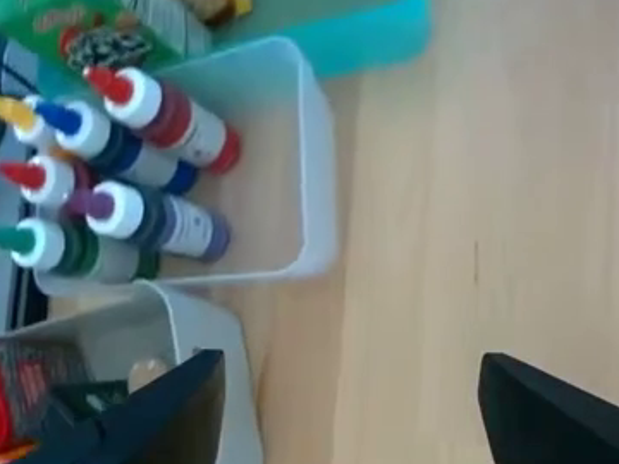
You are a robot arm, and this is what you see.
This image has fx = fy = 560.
vertical end effector jog to the red cap located at (109, 83) in wrist frame: up by 0.053 m
the red cap located at (109, 83) side relative to gripper (left/right): left
offset from gripper axis to the red-capped bottle located at (147, 103): left by 0.090 m, up by 0.042 m
alignment offset from the gripper axis to the box located at (90, 14): left by 0.122 m, up by 0.087 m
camera-to-box located at (90, 14) distance: 0.294 m
fingertip plane to the red cap located at (109, 83): 0.194 m
